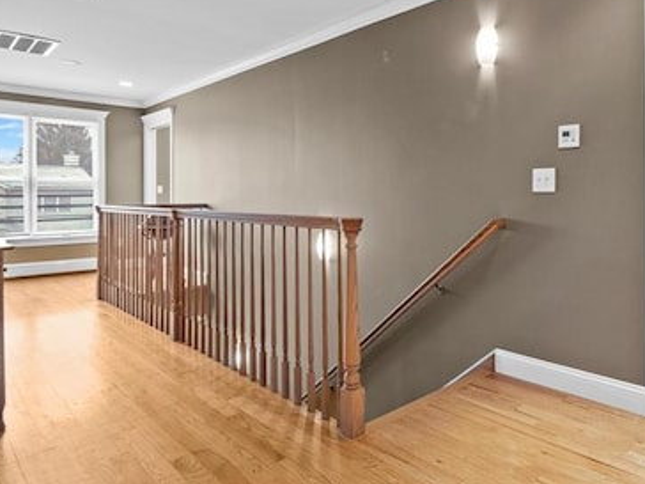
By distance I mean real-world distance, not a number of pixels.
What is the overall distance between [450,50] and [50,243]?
6.08m

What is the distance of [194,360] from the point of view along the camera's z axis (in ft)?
11.3

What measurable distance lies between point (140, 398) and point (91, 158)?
18.1ft

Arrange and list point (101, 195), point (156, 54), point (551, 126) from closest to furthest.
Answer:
point (551, 126) → point (156, 54) → point (101, 195)

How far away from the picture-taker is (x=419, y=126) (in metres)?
3.37

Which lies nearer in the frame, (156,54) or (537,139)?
(537,139)

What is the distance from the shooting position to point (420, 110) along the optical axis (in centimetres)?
335

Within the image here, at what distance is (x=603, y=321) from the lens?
7.77ft

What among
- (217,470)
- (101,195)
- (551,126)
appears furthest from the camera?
(101,195)

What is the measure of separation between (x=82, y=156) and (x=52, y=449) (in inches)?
231

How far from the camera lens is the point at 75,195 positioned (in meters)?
7.56

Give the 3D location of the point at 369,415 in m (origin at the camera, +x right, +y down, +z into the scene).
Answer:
(0.39, 1.31, 4.04)

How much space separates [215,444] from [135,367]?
1237mm

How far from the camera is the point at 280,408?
2.64 m

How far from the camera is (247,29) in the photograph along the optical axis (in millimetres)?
4299

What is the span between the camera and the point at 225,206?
5910 millimetres

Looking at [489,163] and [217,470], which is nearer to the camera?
[217,470]

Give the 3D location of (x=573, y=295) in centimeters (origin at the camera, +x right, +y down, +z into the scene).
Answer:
(130, 27, 248)

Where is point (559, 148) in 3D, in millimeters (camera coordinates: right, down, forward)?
(1252, -497, 2499)

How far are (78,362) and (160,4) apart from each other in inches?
96.2

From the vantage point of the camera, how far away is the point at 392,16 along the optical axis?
11.5 ft

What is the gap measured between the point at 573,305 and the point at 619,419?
56 cm

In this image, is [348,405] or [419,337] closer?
[348,405]
